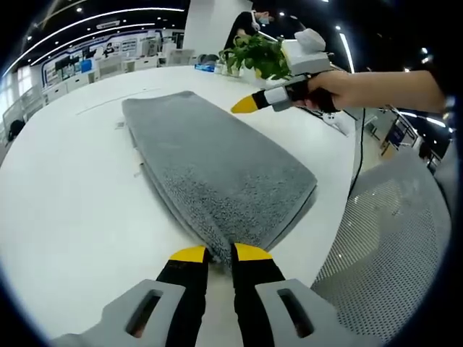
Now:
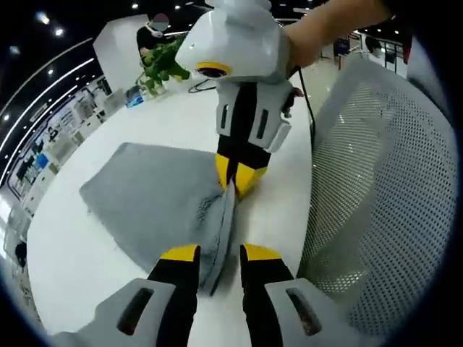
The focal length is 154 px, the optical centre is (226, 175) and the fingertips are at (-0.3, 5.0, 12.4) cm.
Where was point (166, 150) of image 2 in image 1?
[235, 120]
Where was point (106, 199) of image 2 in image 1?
[148, 124]
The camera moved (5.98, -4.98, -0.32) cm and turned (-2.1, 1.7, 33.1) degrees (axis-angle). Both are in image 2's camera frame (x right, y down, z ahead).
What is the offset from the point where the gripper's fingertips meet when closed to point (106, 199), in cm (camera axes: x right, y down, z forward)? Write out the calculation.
Match in image 1: (148, 124)
Lens distortion: too large to triangulate
Estimated depth ≈ 21.1 cm
Right of the camera ≈ -21.5 cm
Down from the camera ≈ 4.3 cm
Offset = (right, down, depth) − fingertips = (-21.5, 4.3, 21.1) − (-0.3, 5.0, 12.4) = (-21.2, -0.7, 8.7) cm
Between the fingers? no
